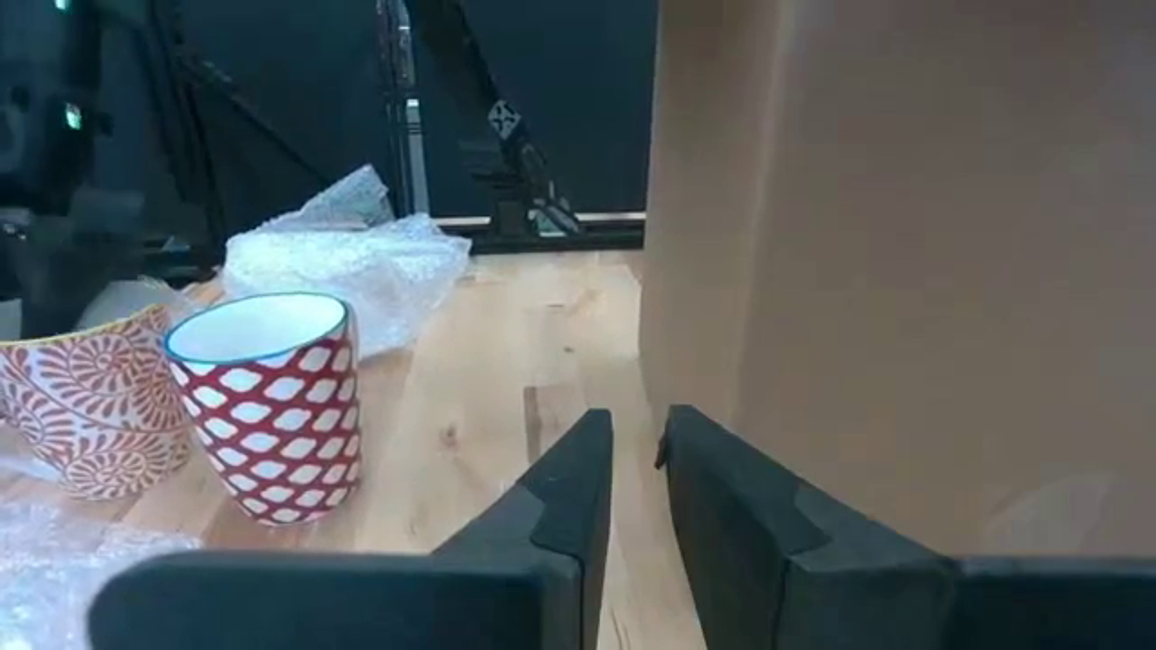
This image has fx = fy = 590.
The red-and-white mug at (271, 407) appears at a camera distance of 10.8 inches.
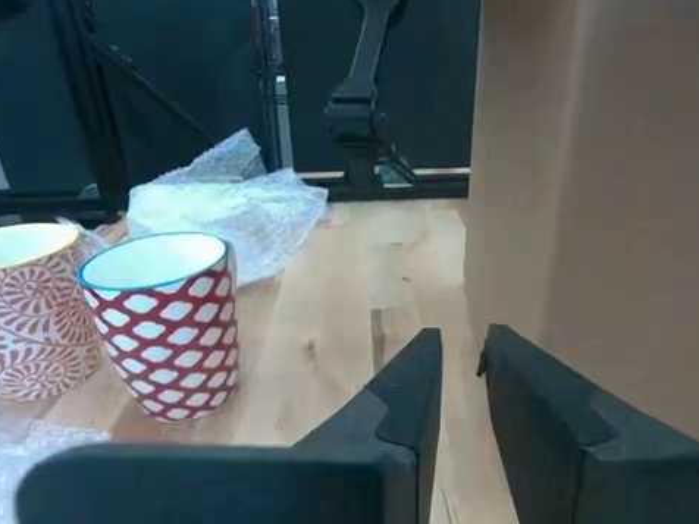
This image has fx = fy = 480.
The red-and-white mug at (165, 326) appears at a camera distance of 10.8 inches.
